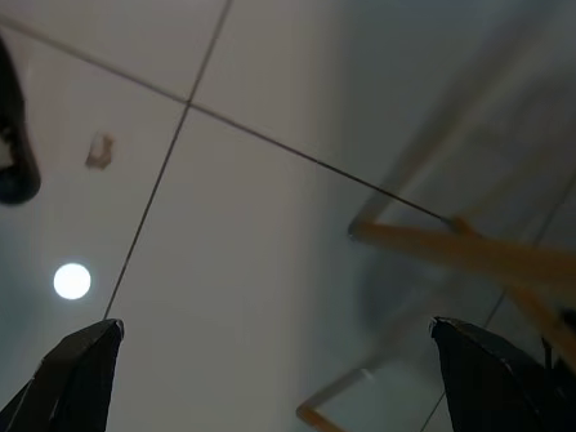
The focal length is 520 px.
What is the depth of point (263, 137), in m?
0.67
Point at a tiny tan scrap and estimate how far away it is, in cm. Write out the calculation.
Location: (98, 150)
Edge pixels: (96, 168), (107, 133)
Apparent span = √((107 − 96)² + (168 − 133)²) = 37 px
Actual span ≈ 4.3 cm
Depth = focal length × actual span / apparent span = 520 × 4.3 / 37 = 60.4 cm
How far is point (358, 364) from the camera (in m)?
0.86
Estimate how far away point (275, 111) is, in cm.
66.4
